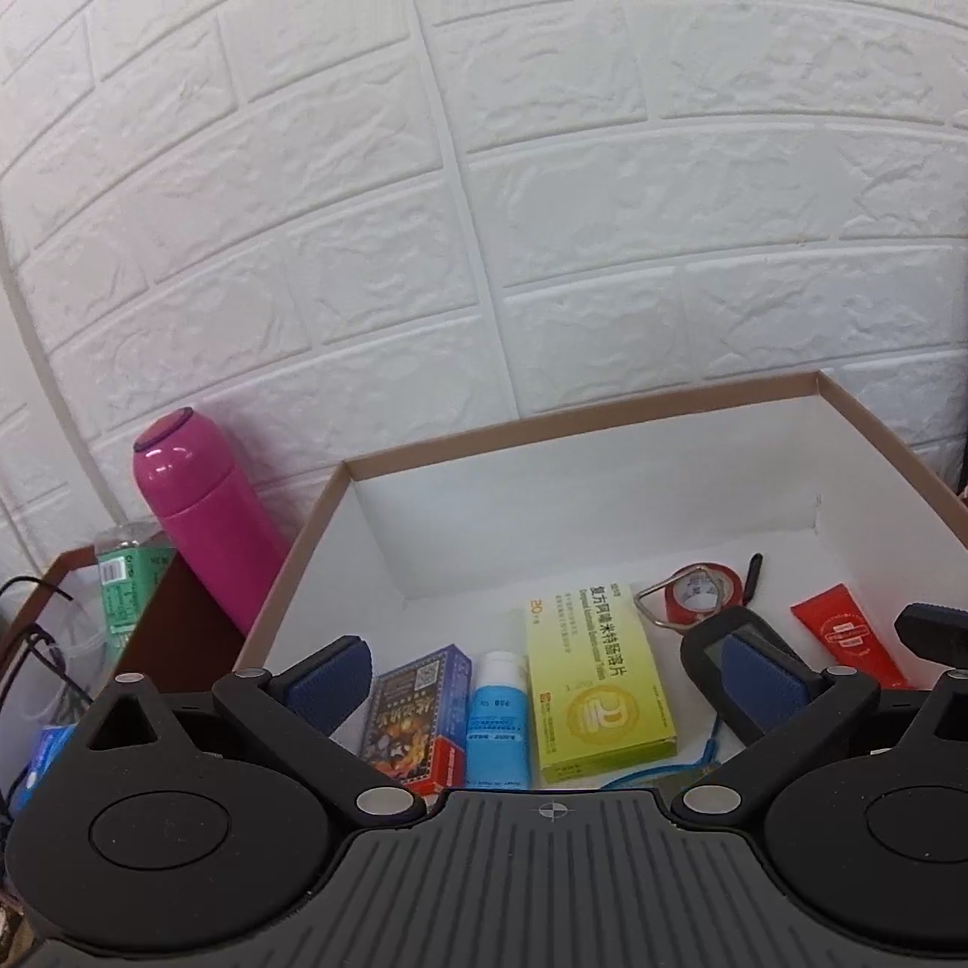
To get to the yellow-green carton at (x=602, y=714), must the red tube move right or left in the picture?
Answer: left
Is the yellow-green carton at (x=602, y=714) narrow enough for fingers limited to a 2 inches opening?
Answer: no
